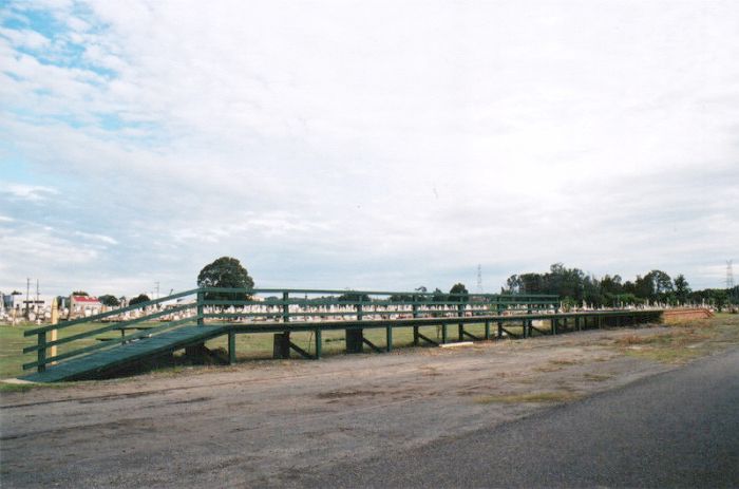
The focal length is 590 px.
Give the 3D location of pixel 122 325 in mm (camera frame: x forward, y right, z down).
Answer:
(14609, -6112, 2015)

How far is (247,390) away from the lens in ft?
35.0

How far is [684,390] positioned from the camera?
9898 millimetres

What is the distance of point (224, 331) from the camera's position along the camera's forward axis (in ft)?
47.7

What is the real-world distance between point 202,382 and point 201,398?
213cm

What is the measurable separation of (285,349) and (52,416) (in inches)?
352

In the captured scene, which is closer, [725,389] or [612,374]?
[725,389]

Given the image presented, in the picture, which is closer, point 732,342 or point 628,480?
point 628,480

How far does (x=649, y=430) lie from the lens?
6.87m

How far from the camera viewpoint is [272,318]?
1664cm

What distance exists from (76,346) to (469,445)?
2101cm

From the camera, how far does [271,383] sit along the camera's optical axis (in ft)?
38.0

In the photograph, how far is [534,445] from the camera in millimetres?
6195

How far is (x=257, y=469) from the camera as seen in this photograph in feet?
17.8

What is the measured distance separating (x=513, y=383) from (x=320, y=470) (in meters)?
6.54

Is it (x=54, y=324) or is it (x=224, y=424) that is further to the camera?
(x=54, y=324)

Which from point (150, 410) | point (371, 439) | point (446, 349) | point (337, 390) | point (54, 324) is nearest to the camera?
point (371, 439)

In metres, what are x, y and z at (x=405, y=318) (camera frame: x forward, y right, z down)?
(20.97, 1.30, 2.63)

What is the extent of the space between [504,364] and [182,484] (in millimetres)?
10986

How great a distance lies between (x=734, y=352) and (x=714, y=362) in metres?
3.78

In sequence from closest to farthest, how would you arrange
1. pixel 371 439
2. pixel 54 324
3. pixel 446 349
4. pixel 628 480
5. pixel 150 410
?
1. pixel 628 480
2. pixel 371 439
3. pixel 150 410
4. pixel 54 324
5. pixel 446 349

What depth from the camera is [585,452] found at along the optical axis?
5895 millimetres

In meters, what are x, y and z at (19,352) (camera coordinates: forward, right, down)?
(19.61, -11.65, 3.58)
